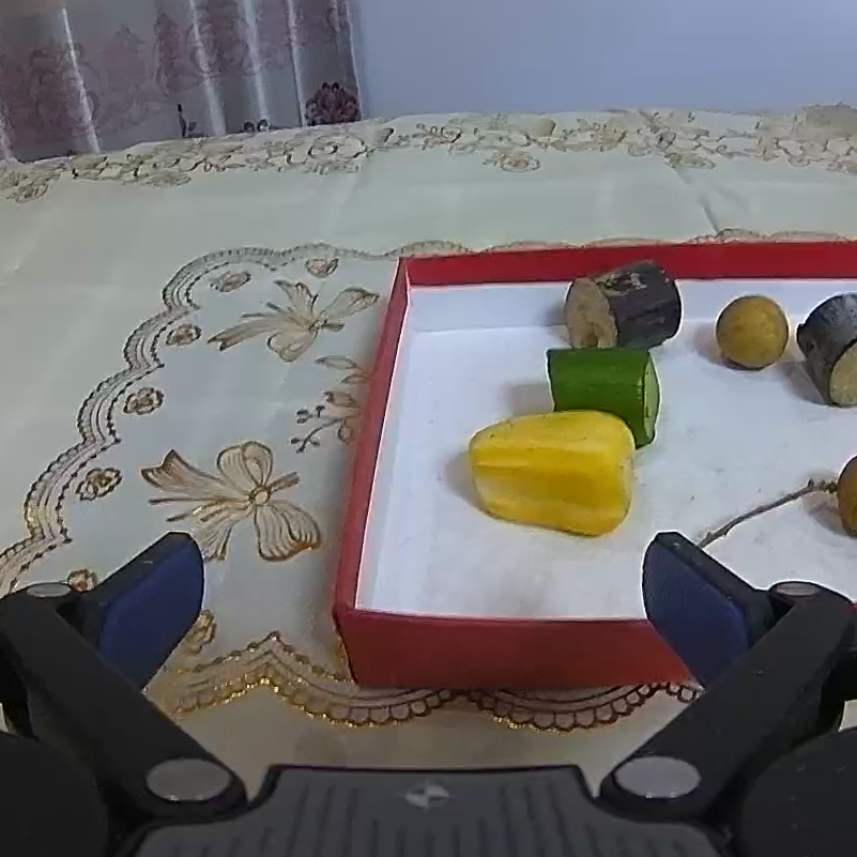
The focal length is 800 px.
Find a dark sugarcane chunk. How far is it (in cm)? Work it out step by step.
Pixel: (630, 304)
Opposite edges: (565, 304), (680, 304)
Size in pixels = 680 - 565 = 115 px
Physical size ≈ 4.6 cm
Distance from the camera = focal length × physical size / size in pixels = 800 × 4.6 / 115 = 32.0 cm
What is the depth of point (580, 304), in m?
0.31
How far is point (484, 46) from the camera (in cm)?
121.6
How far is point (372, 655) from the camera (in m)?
0.19
